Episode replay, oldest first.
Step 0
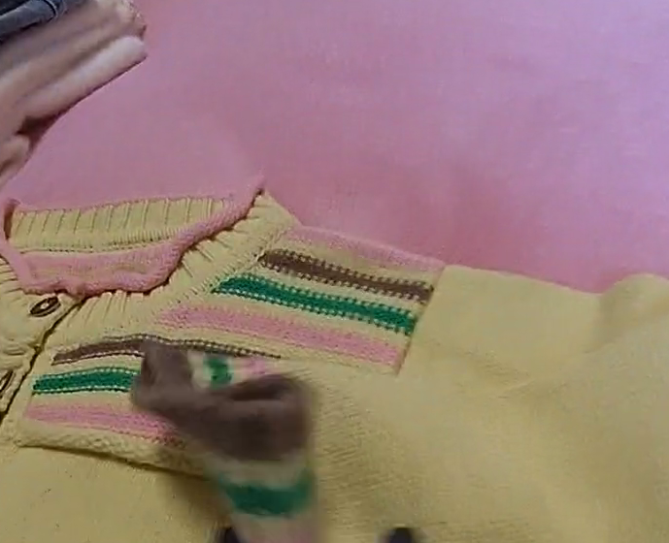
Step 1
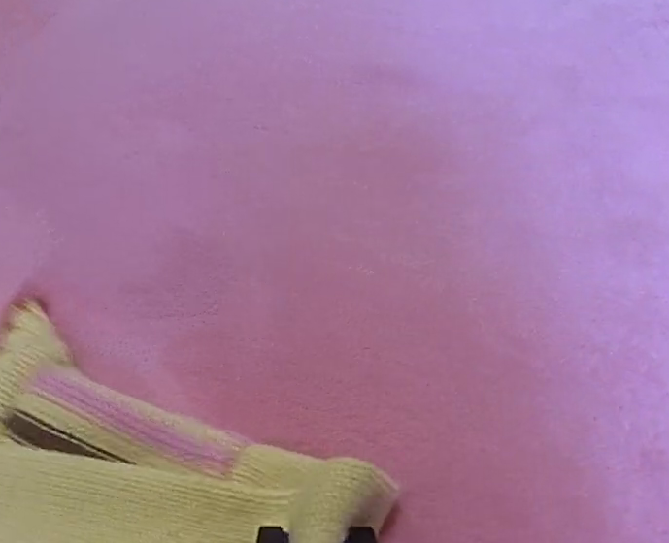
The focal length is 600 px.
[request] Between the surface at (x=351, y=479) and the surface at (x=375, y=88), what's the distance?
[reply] I get 0.163 m.
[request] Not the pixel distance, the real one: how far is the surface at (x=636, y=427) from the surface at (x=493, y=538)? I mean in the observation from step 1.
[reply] Approximately 0.045 m.
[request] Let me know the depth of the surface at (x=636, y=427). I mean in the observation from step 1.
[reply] About 0.122 m from the camera.
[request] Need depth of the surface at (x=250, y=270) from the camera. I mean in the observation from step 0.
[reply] The surface at (x=250, y=270) sits about 0.208 m away.
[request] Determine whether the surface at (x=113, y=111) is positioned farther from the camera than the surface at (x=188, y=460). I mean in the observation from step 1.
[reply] yes
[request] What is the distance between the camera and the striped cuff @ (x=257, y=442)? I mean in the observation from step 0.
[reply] About 0.113 m from the camera.
